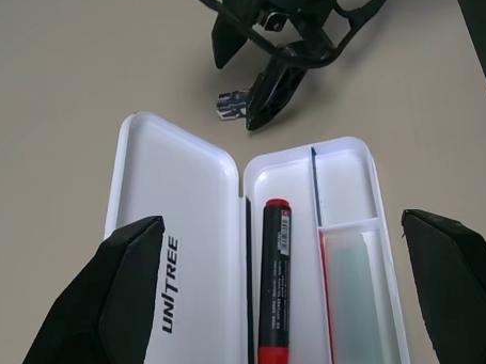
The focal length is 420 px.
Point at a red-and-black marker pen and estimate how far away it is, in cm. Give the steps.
Position in the image: (275, 296)
Edge pixels: (261, 296), (289, 296)
Size in the image = 289 - 261 = 28 px
True size: about 1.6 cm
Distance from the camera = focal length * true size / size in the image = 420 * 1.6 / 28 = 24.0 cm
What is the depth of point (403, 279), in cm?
24.4
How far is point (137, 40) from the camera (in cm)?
43.1
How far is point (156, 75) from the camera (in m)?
0.396
